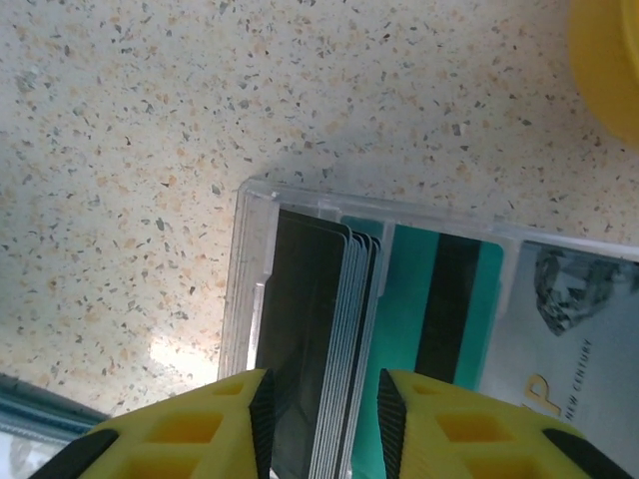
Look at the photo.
jaw tip to the teal striped card at pixel (409,330) distance ... 1.5 in
the pale card at pixel (569,330) left-right relation to gripper ... right
the pale card at pixel (569,330) approach depth from fingertips ... 0.8 in
the credit cards at pixel (339,330) distance from lens ... 4.2 in
